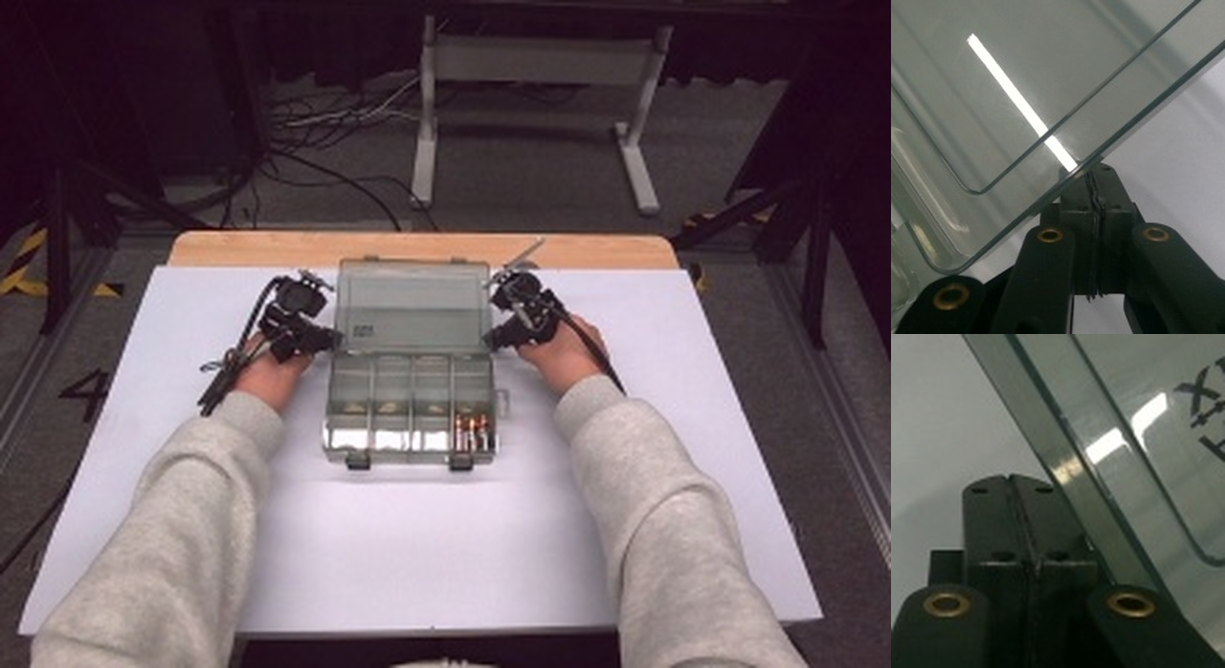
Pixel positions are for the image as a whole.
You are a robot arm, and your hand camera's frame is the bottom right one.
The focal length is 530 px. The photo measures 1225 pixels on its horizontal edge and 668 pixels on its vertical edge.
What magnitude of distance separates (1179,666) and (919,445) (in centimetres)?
7.2

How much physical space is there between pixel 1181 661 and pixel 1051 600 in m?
0.023

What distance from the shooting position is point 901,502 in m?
0.108

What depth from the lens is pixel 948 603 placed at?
0.077 m

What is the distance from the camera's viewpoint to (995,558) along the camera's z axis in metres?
0.083

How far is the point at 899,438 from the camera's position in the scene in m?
0.113

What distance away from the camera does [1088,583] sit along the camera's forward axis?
3.34 inches

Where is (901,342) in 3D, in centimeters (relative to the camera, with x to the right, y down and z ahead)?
(-3.6, -3.6, 12.0)

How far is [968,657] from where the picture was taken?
0.213 feet

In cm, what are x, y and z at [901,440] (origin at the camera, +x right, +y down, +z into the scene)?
(-3.4, -1.3, 11.3)

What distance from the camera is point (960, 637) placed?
0.069 meters

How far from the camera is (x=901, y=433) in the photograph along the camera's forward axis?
0.371ft

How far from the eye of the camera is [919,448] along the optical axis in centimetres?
11.3

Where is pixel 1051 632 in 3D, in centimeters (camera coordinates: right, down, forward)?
(-0.1, 2.1, 8.4)
